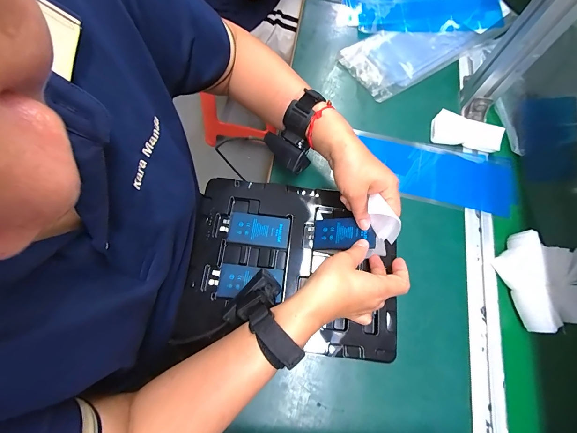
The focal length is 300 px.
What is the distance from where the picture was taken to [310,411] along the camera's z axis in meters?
0.360

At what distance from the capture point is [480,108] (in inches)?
19.00

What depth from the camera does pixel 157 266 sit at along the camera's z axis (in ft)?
0.922

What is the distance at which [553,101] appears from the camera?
466mm

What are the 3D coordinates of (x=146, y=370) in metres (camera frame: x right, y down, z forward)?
(-0.176, 0.191, 0.370)

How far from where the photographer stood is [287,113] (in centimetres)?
38.0

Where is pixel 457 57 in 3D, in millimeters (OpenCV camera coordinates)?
(298, -279, 527)

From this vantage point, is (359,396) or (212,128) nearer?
(359,396)

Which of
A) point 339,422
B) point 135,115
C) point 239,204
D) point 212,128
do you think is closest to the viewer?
point 135,115

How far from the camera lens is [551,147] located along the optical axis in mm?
467

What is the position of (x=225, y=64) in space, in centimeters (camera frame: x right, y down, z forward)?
(-7.5, -18.2, 35.9)

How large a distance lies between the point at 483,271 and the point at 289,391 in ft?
1.016

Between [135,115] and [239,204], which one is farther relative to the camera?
[239,204]

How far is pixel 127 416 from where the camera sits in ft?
0.878

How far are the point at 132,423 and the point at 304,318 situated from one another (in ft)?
0.581

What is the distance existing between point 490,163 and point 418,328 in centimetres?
28.5

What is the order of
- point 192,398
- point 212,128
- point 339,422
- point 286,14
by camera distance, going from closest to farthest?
point 192,398, point 339,422, point 286,14, point 212,128

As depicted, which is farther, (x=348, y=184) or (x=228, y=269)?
(x=228, y=269)

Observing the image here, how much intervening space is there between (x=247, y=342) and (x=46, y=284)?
0.562ft

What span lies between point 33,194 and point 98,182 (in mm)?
148

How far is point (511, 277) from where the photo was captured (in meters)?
0.399

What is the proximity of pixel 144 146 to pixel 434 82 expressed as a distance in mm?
494

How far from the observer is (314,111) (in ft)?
1.210
